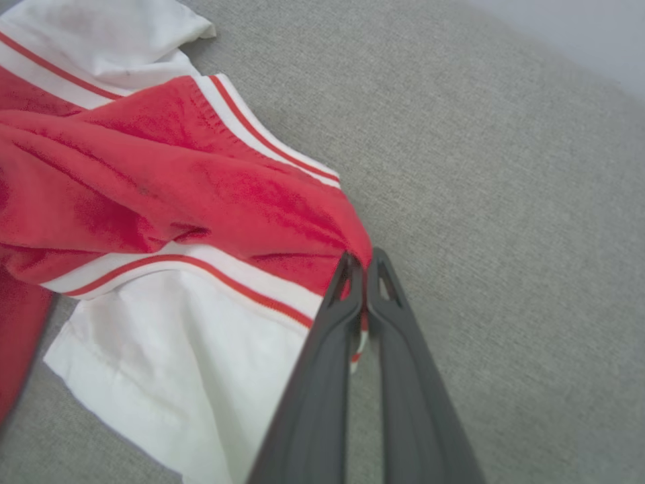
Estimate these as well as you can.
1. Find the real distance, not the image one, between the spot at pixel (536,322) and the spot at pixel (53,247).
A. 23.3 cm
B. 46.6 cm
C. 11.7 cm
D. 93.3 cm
A.
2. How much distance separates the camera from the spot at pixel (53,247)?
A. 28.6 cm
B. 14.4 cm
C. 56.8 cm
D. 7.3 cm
B.
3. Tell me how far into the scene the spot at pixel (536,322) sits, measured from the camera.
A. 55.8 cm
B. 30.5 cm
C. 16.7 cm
C.
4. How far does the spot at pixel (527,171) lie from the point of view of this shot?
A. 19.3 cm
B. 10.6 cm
A.
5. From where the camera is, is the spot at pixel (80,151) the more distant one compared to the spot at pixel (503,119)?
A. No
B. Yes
A.
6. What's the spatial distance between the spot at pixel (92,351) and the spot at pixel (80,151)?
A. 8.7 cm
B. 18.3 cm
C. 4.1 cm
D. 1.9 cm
A.
